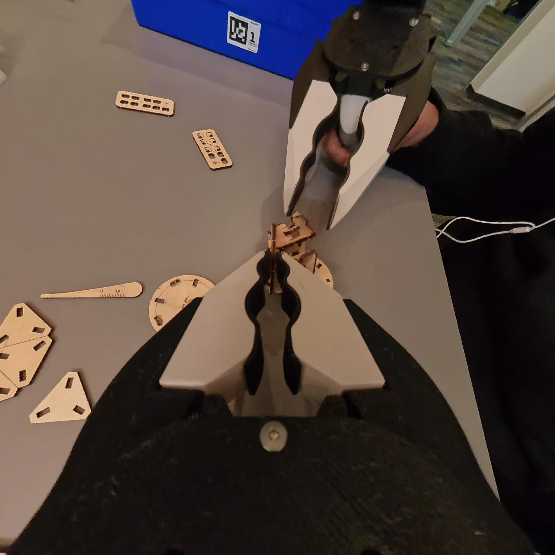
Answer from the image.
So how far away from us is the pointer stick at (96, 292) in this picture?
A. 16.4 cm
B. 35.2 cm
A
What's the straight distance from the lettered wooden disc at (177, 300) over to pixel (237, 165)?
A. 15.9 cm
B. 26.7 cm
A
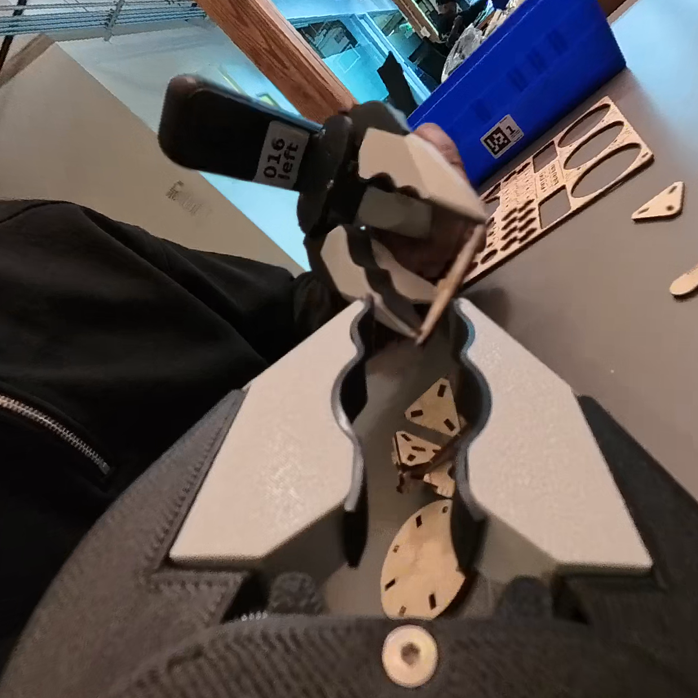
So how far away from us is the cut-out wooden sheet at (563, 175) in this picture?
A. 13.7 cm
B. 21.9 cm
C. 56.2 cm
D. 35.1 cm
D
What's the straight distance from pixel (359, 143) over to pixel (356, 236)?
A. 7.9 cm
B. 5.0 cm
B
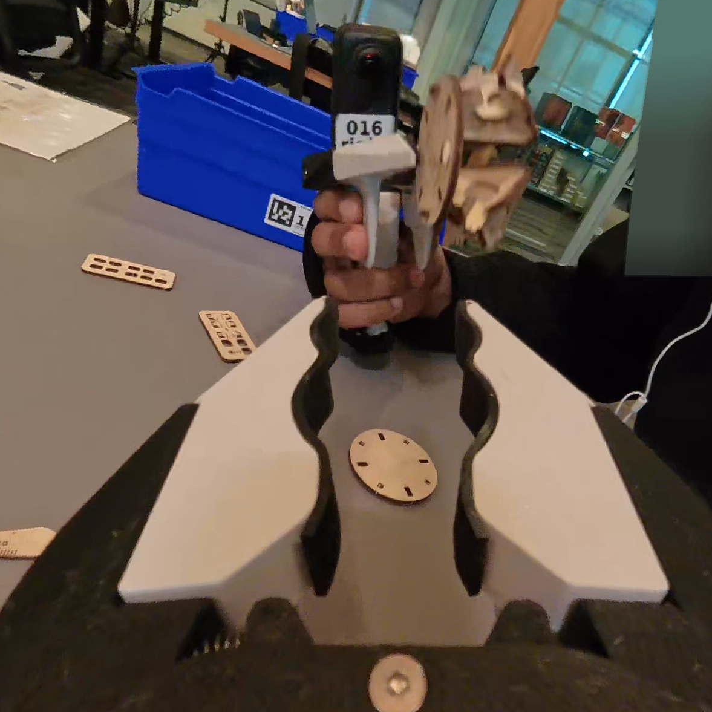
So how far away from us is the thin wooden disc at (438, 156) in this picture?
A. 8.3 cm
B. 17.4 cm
B
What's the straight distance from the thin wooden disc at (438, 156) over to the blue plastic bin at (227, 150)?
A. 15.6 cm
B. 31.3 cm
B
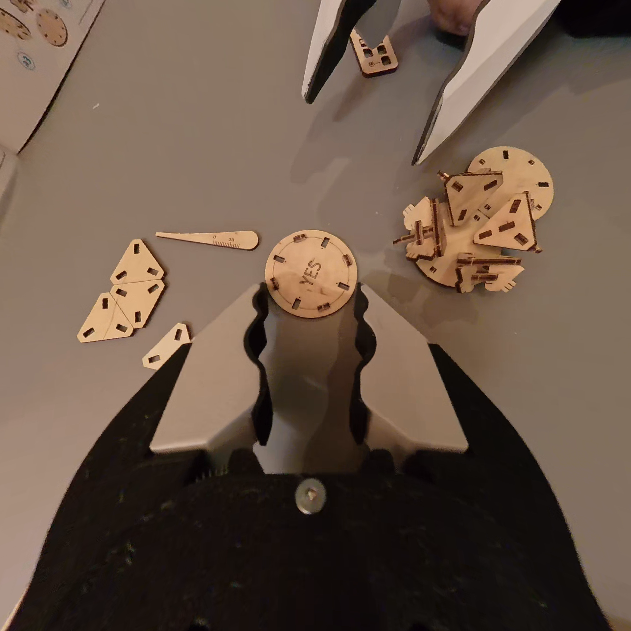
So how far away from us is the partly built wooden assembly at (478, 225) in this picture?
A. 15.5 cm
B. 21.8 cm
A
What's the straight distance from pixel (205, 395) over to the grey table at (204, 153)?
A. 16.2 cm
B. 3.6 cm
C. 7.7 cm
A
